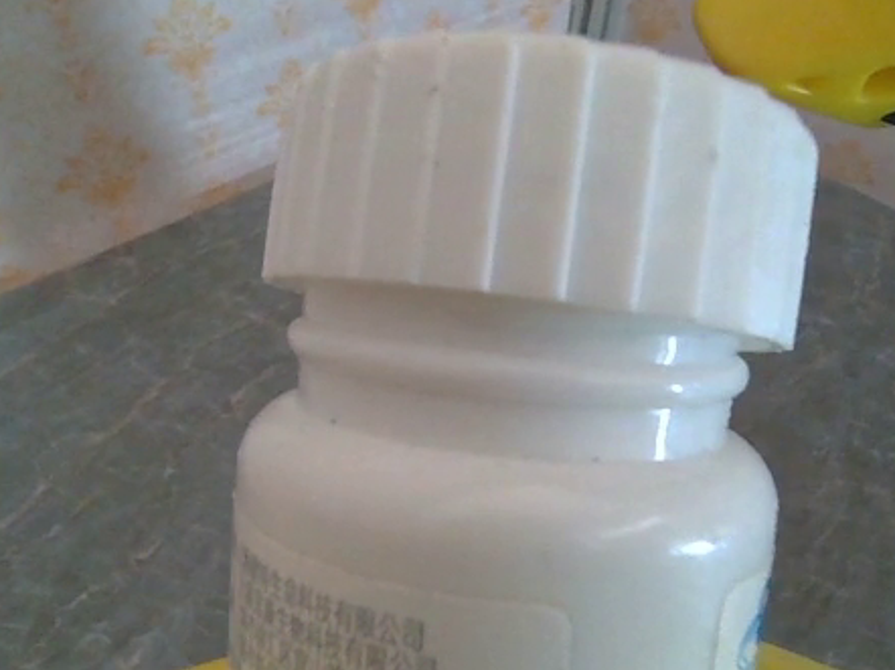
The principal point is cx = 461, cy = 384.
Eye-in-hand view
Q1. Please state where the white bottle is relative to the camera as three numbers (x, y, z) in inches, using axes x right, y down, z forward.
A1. (0.1, 0.3, 2.0)

